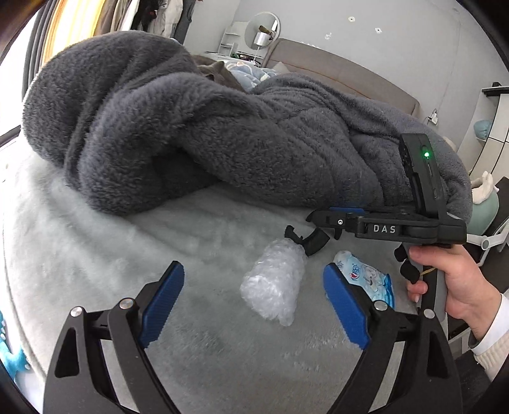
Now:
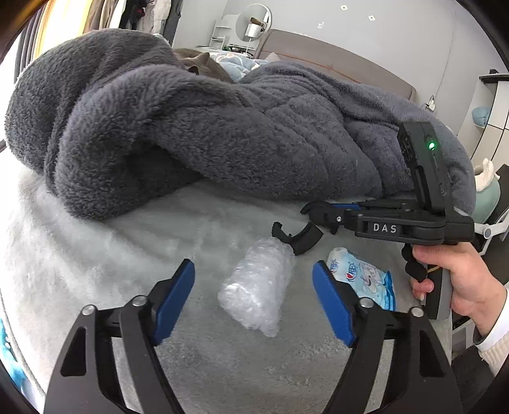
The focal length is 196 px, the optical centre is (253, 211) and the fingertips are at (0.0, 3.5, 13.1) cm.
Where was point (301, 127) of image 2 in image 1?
[311, 140]
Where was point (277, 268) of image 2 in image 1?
[292, 264]
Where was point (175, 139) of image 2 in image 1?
[204, 145]
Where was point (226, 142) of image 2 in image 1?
[249, 151]
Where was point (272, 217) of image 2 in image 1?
[283, 221]
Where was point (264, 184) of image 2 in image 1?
[278, 191]
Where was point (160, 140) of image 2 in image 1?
[188, 145]
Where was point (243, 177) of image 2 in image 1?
[260, 183]
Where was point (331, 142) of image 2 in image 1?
[338, 155]
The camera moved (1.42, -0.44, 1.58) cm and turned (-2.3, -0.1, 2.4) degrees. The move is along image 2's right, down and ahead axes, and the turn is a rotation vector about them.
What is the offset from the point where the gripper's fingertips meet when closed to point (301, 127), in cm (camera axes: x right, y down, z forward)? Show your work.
In image 1: (311, 140)
Lens distortion: small
Corrected for the turn = (311, 140) rotated by (2.3, 0.1, -2.4) degrees = (309, 128)
Parallax in x = 309 − 301 = 8 px, too small to triangulate
Estimated depth ≈ 23.0 cm
Right of the camera ≈ 6.2 cm
Down from the camera ≈ -10.7 cm
From the fingertips = (right, down, depth) − fingertips = (6.2, -10.7, 23.0) − (0.0, 3.5, 13.1) = (6.2, -14.2, 9.9) cm
Between the fingers? no
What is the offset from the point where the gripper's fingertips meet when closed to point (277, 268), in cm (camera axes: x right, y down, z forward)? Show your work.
In image 1: (292, 264)
Lens distortion: small
Corrected for the turn = (292, 264) rotated by (2.3, 0.1, -2.4) degrees = (294, 254)
Parallax in x = 294 − 277 = 17 px
Pixels from centre = 294 − 253 = 41 px
Depth = (focal length × move right − pixels from centre × move ahead) ÷ parallax = (196 × 1.42 − 41 × 1.58) ÷ 17 = (278.32 − 64.78) ÷ 17 = 213.54 ÷ 17 = 12.6 cm
Right of the camera ≈ 1.6 cm
Down from the camera ≈ 3.8 cm
From the fingertips = (right, down, depth) − fingertips = (1.6, 3.8, 12.6) − (0.0, 3.5, 13.1) = (1.6, 0.3, -0.5) cm
Between the fingers? yes
